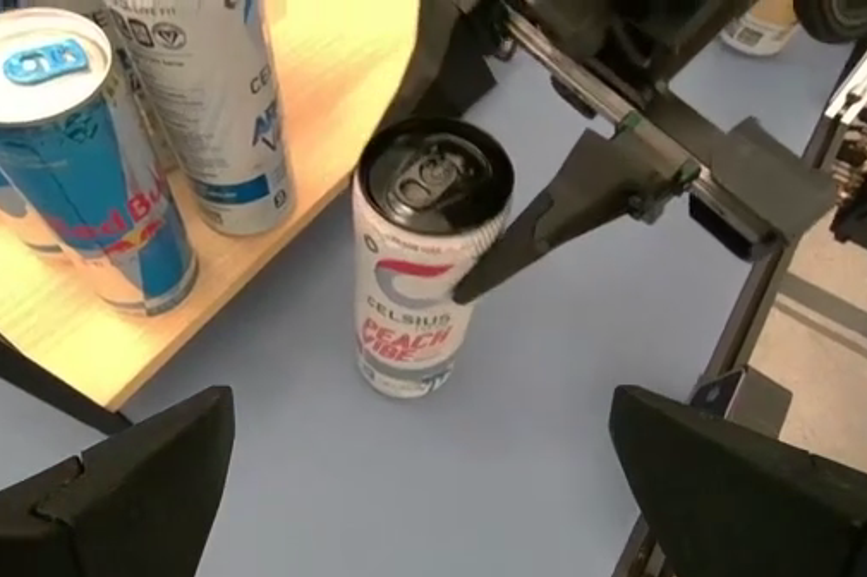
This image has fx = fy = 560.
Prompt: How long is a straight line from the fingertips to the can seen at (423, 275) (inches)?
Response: 3.5 in

